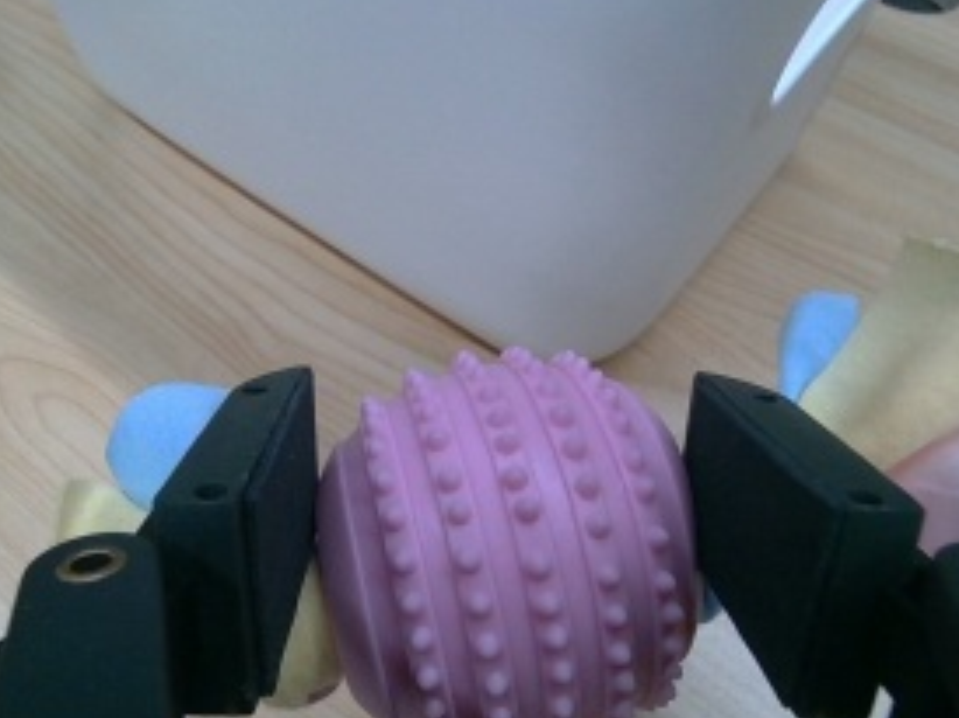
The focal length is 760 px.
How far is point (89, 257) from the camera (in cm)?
26.3
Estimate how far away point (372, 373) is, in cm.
23.9
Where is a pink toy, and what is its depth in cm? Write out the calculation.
Location: (505, 530)
Edge pixels: (322, 580), (691, 534)
Apparent size = √((691 − 322)² + (580 − 534)²) = 372 px
Actual size ≈ 4.5 cm
Distance from the camera = focal length × actual size ÷ apparent size = 760 × 4.5 ÷ 372 = 9.2 cm
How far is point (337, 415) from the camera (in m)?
0.232
